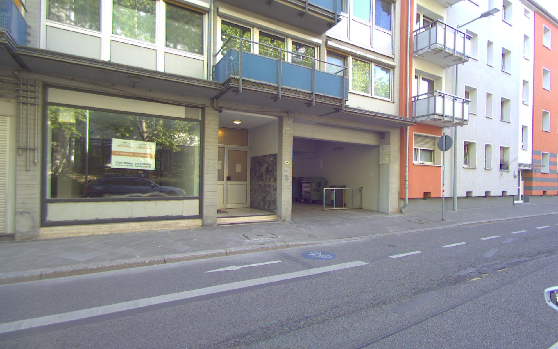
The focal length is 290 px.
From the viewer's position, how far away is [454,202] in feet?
46.9

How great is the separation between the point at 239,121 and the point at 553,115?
2382cm

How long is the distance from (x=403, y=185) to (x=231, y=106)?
26.2 ft

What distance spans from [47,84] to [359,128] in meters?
10.2

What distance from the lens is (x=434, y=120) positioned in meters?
12.7

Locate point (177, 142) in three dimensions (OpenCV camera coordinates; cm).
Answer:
(-407, -130, 1122)

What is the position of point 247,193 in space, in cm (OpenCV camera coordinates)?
(-135, 66, 1154)

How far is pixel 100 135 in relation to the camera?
14.8 m

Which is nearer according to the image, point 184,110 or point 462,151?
point 184,110

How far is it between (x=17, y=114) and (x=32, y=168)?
1.13 meters

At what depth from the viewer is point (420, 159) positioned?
44.2ft

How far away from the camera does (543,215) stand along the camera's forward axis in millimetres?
12681

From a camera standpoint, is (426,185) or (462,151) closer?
(426,185)

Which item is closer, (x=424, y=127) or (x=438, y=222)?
(x=438, y=222)

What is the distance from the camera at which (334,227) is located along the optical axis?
8649mm

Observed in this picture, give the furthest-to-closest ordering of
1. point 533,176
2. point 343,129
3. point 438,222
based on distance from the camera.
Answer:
point 533,176 > point 343,129 > point 438,222

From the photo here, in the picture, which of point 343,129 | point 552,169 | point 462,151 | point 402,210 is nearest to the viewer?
point 343,129

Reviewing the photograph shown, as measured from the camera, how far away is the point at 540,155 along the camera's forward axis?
797 inches

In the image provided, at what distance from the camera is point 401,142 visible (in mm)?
12257

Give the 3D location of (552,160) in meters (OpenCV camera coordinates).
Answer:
(19.71, -1.15, 20.77)

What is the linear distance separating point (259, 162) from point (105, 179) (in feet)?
43.2

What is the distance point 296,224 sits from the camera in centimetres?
893

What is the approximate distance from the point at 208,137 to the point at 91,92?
294 cm
